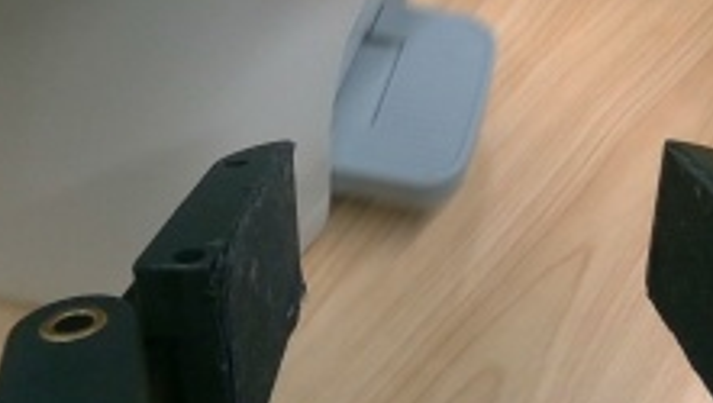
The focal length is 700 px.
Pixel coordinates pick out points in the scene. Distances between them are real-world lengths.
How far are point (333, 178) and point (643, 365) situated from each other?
0.097 meters

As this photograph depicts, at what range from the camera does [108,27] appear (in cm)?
10.9

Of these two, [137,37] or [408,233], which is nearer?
[137,37]

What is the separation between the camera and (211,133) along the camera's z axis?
0.136m

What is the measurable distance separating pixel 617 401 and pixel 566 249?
47 millimetres

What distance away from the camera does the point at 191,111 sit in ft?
0.425

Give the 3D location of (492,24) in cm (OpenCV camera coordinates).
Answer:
(5.1, -6.6, 26.0)

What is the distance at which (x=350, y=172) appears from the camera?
184 millimetres

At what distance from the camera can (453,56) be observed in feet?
0.676

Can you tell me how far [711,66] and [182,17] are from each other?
211 millimetres

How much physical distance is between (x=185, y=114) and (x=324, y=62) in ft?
0.100

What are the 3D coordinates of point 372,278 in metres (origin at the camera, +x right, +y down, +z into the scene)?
(0.005, 0.022, 0.198)

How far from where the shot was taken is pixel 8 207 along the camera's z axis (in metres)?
0.153

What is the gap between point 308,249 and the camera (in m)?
0.203

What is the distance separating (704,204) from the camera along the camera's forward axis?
0.091 m

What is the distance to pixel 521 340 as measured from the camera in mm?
186

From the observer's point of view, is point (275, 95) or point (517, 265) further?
point (517, 265)

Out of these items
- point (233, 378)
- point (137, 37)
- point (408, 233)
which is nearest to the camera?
point (233, 378)

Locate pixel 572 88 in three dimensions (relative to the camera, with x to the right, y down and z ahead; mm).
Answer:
(76, -40, 241)

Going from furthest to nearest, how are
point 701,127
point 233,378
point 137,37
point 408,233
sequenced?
point 701,127
point 408,233
point 137,37
point 233,378

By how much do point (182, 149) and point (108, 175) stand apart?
16mm

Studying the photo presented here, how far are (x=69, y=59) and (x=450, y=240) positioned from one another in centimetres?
12.1

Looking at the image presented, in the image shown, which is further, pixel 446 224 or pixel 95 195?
pixel 446 224
